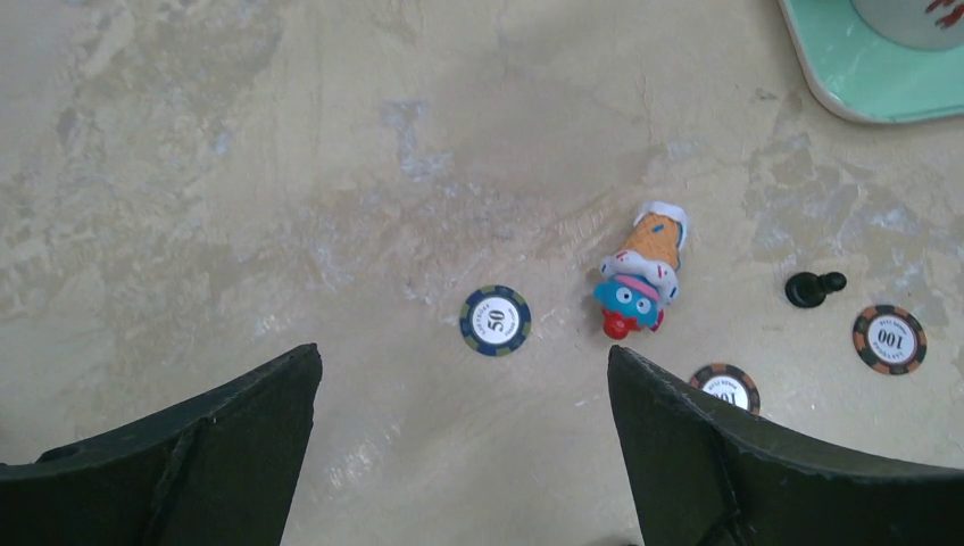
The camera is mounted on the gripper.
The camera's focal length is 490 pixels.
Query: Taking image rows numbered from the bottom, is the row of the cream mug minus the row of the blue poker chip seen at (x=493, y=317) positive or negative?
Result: positive
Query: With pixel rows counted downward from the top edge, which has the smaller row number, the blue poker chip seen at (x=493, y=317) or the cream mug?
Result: the cream mug
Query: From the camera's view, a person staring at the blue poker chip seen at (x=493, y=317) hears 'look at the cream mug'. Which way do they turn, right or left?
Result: right
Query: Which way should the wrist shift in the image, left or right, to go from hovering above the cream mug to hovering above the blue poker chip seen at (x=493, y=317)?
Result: left
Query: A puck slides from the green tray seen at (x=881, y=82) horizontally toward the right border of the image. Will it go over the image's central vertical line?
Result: no
